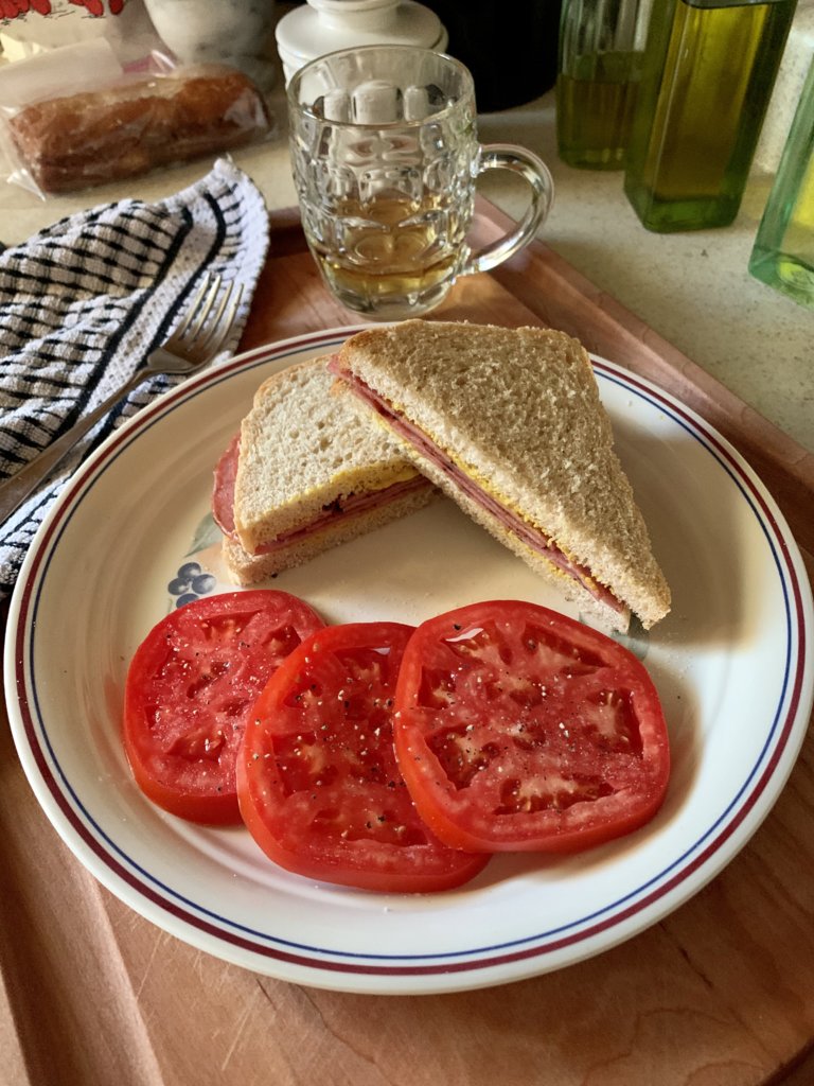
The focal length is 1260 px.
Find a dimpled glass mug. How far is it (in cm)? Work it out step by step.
Location: (396, 176)
Endpoints: (359, 48), (434, 307)
Size in the image = √((434 - 359)² + (307 - 48)²) = 270 px
Real size ≈ 11.9 cm
Depth = focal length · real size / size in the image = 1260 · 11.9 / 270 = 55.5 cm
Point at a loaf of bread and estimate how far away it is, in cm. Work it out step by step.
Location: (137, 127)
Endpoints: (17, 151), (263, 101)
Size in the image = √((263 - 17)² + (151 - 101)²) = 251 px
Real size ≈ 13.3 cm
Depth = focal length · real size / size in the image = 1260 · 13.3 / 251 = 66.8 cm
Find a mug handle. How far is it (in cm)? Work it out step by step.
Location: (532, 212)
Endpoints: (496, 266), (528, 150)
Size in the image = √((528 - 496)² + (266 - 150)²) = 120 px
Real size ≈ 5.4 cm
Depth = focal length · real size / size in the image = 1260 · 5.4 / 120 = 56.7 cm
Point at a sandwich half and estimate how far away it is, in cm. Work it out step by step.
Location: (516, 451)
Endpoints: (393, 327), (667, 611)
Size in the image = √((667 - 393)² + (611 - 327)²) = 395 px
Real size ≈ 15.1 cm
Depth = focal length · real size / size in the image = 1260 · 15.1 / 395 = 48.2 cm
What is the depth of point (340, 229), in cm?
55.2
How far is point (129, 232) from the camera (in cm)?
59.4
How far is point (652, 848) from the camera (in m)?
0.399
